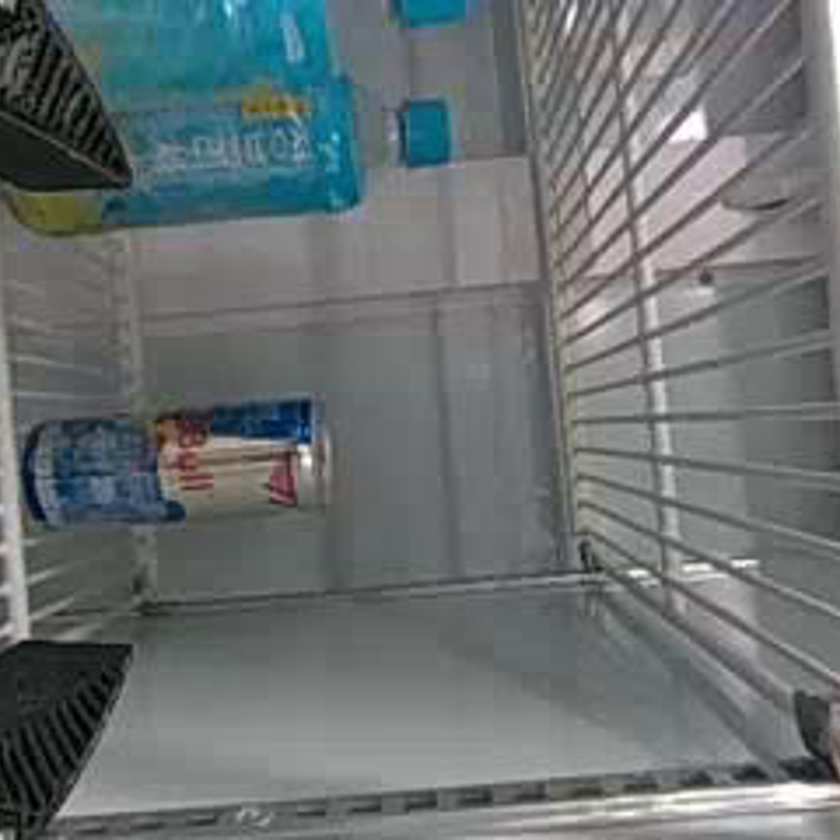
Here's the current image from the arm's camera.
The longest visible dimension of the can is 13.3 centimetres.
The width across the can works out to 4.8 centimetres.
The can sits 32.9 centimetres from the camera.
